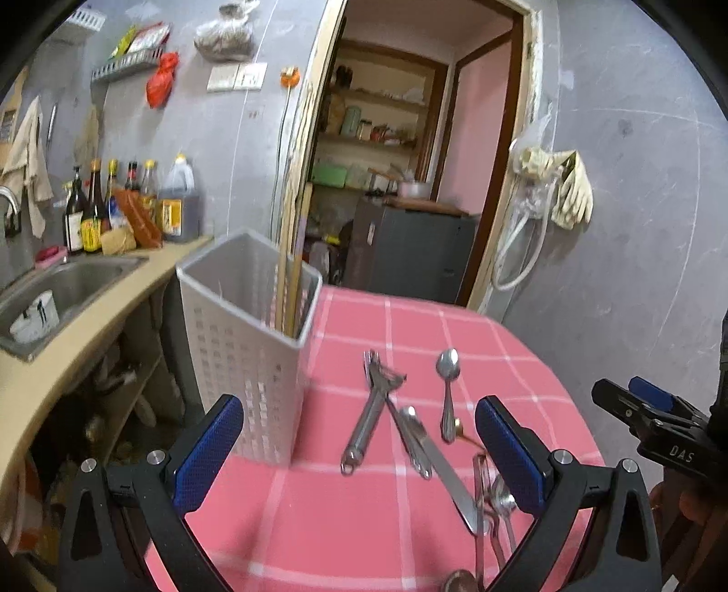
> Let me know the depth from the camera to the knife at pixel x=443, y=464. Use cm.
The z-distance from the camera to the knife at pixel x=443, y=464 is 23.1 cm.
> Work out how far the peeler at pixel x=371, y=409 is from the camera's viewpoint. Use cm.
Measured from the camera, the peeler at pixel x=371, y=409 is 28.2 cm away.
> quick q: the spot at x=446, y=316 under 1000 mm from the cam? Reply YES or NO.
YES
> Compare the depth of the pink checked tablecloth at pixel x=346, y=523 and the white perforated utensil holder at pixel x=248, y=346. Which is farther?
Looking at the pink checked tablecloth at pixel x=346, y=523 and the white perforated utensil holder at pixel x=248, y=346, the one further back is the pink checked tablecloth.
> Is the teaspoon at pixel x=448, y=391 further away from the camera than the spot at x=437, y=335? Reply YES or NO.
NO
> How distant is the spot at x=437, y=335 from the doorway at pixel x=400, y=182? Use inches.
Measured point to point, the doorway at pixel x=400, y=182 and the spot at x=437, y=335 are 49.9 in apart.
